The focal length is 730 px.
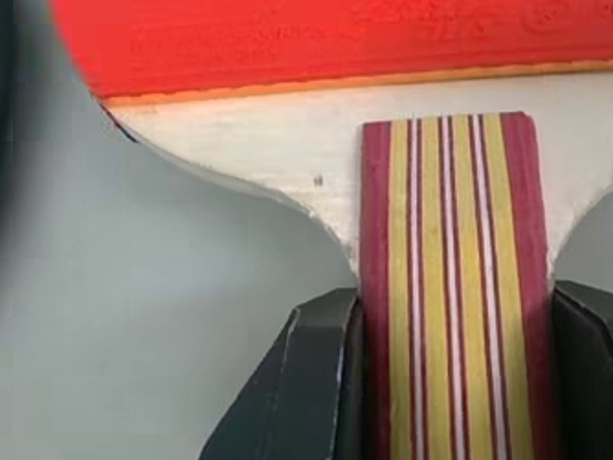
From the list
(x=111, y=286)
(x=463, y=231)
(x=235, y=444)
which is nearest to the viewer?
(x=235, y=444)

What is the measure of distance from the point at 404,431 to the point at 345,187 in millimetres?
37

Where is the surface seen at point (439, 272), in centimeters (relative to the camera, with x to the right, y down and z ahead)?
(1.6, 0.5, 8.7)

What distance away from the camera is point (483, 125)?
9.9 cm

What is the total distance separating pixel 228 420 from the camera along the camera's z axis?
0.067 metres

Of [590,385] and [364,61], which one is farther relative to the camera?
[364,61]

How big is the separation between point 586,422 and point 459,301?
0.020 metres

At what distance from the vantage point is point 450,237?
89 millimetres

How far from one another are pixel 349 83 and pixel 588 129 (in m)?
0.035

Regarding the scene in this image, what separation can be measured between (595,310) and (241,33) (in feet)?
0.225

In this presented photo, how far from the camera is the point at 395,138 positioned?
10.1 cm

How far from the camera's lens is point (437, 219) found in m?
0.091

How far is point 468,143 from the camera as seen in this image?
9.7cm

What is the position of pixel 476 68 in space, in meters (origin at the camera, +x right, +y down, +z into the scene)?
(0.025, -0.024, 0.105)

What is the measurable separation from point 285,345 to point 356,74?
1.94 inches

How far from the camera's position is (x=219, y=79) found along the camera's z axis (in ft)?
0.371

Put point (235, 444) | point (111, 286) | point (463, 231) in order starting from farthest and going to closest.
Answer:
1. point (111, 286)
2. point (463, 231)
3. point (235, 444)

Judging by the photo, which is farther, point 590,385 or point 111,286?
point 111,286

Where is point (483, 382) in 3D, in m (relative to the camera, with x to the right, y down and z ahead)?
(0.020, 0.017, 0.080)

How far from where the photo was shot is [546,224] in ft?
0.309

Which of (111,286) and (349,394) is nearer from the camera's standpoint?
(349,394)

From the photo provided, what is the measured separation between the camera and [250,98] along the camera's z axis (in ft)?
0.365

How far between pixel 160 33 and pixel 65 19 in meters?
0.018
